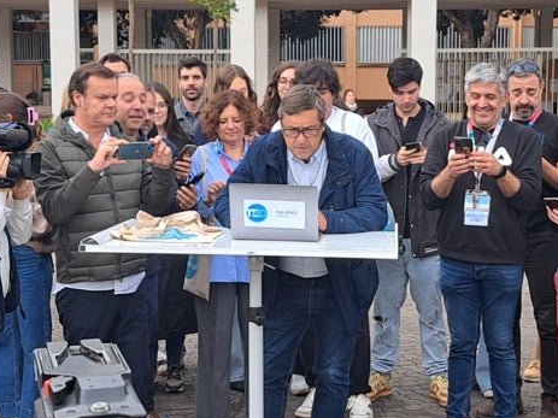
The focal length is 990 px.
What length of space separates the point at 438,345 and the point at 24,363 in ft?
8.90

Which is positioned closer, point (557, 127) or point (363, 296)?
point (363, 296)

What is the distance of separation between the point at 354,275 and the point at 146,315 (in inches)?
47.2

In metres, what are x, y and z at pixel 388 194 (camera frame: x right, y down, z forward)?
(0.73, -0.10, 6.59)

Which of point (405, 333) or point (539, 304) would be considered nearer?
point (539, 304)

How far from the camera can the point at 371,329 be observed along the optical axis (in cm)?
880

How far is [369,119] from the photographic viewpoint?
271 inches

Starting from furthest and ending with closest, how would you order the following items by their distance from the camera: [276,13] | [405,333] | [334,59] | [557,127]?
[334,59]
[276,13]
[405,333]
[557,127]

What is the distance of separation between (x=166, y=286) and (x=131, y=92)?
5.08 feet

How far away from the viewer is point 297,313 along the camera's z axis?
16.3 ft

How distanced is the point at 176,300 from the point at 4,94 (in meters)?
1.95

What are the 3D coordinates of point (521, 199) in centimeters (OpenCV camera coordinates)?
(131, -5, 536)

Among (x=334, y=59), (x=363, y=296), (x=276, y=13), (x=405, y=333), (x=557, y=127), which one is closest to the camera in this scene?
(x=363, y=296)

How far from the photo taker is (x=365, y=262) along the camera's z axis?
505 cm

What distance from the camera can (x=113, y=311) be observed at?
17.1 feet

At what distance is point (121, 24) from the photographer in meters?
33.3

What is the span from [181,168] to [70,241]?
993 millimetres

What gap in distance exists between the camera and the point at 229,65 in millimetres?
7395

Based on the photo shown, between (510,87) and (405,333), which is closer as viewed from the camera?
(510,87)

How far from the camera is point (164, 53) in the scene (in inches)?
1067

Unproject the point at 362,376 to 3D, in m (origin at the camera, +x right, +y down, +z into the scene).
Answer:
(0.53, 1.06, 6.25)

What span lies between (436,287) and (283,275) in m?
1.95

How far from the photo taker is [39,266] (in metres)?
6.02
